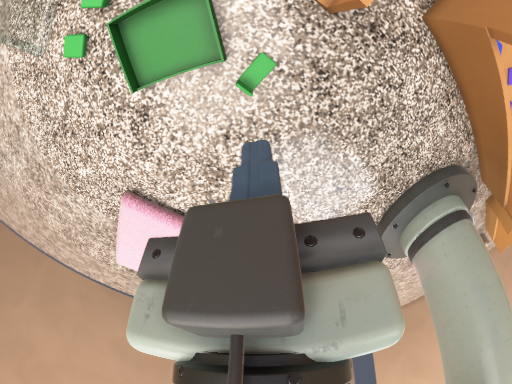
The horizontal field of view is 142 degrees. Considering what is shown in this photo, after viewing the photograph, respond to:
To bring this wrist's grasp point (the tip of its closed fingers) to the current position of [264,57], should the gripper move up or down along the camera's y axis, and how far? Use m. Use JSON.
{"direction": "up", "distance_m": 0.199}

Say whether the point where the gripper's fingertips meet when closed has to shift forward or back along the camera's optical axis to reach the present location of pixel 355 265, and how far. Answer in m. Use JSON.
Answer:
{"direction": "back", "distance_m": 0.097}

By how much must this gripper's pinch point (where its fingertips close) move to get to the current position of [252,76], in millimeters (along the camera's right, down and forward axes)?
(-8, -173, 165)

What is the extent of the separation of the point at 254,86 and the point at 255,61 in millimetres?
47

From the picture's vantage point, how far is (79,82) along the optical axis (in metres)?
0.289

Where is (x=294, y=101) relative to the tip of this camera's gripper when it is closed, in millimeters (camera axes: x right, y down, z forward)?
(70, -142, 201)

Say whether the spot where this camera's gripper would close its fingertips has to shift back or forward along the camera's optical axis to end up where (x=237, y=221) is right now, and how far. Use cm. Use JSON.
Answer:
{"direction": "back", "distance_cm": 10.4}

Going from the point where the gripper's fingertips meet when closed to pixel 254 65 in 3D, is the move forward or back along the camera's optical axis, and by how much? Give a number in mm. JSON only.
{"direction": "forward", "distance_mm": 151}

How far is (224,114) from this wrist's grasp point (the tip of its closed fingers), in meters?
0.259

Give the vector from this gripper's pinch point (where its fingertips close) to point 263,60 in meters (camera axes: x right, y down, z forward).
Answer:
(0.011, -0.195, 0.144)

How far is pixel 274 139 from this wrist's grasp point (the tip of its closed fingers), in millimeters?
273

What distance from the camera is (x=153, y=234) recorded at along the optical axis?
0.565 metres

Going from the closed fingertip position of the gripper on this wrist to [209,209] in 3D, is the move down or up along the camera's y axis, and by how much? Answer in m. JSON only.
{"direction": "down", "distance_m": 0.032}

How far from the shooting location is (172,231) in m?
0.550

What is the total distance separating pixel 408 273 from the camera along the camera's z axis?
100.6cm

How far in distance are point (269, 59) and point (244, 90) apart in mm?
73

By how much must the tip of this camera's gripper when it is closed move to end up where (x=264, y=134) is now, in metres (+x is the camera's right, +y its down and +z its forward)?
(0.015, -0.089, 0.250)

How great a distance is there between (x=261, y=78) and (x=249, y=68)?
0.091 ft

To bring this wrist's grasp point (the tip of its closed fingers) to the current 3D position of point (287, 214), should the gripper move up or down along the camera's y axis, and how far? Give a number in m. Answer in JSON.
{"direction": "down", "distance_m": 0.033}

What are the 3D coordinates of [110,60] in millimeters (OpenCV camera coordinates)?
(-284, -257, 274)
